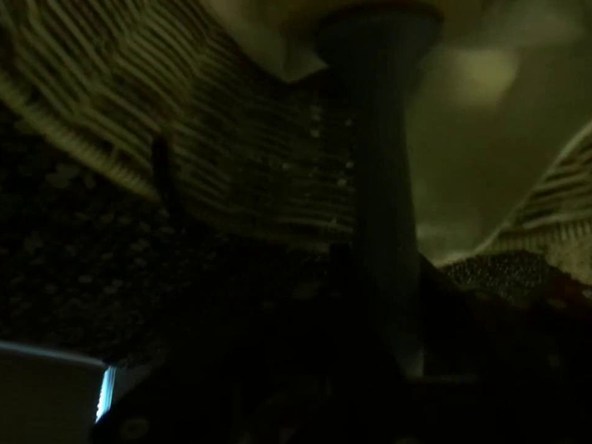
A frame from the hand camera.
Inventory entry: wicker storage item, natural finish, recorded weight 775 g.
checking depth order, the spot @ [41, 121] or the point at [218, 134] nearer the camera? Use a full sentence. Of the spot @ [41, 121] and the point at [218, 134], the one in front from the camera's view is the spot @ [41, 121].
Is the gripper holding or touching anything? It seems to be at a dark, grey, post-like object, but the photo is too dark to be sure it's touching it.
From where the camera stands, is the spot @ [510, 161] or the spot @ [383, 154] closer? Use a full sentence. Between the spot @ [383, 154] and the spot @ [510, 161], the nearer to the camera turns out to be the spot @ [383, 154].
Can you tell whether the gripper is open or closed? No, it's too dark to tell whether the gripper is open or closed.
distance from camera to the point at [539, 79] in centimeters? Use a full sentence. From the viewpoint of this photo, the point at [539, 79] is 17.6 cm away.
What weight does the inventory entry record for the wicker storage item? 775 g
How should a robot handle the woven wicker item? Gently, without crushing the weave.
The point at [46, 121] nearer to the lens than the point at [188, 65]? True or false? true
